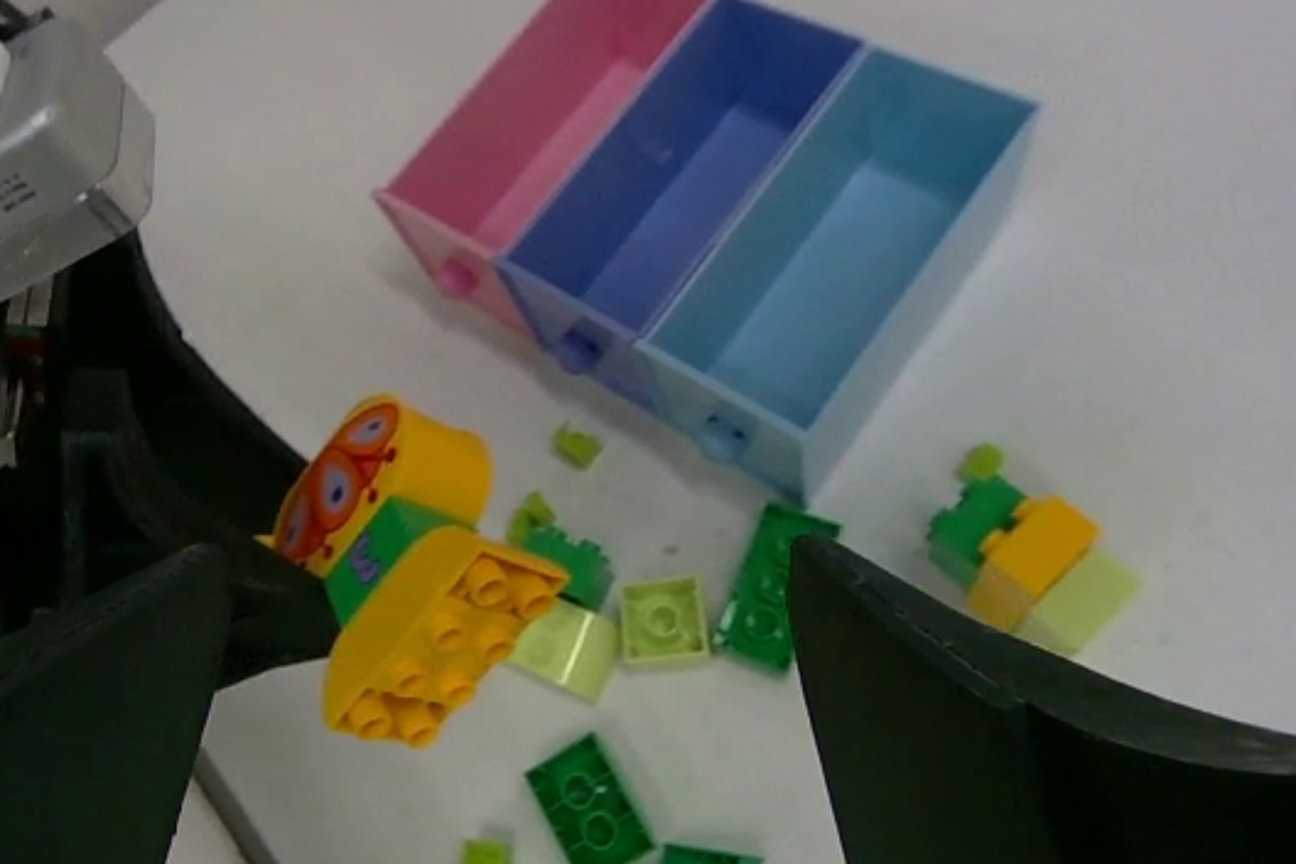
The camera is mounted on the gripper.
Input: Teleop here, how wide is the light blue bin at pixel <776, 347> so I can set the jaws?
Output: 8.6 centimetres or so.
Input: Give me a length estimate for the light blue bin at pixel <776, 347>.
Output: Around 18.0 centimetres, longest side.
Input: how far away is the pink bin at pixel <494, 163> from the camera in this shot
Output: It's about 48.5 centimetres away.
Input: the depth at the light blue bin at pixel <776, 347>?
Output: Its depth is about 42.9 centimetres.
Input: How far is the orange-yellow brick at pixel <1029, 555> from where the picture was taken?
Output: Its depth is about 31.1 centimetres.
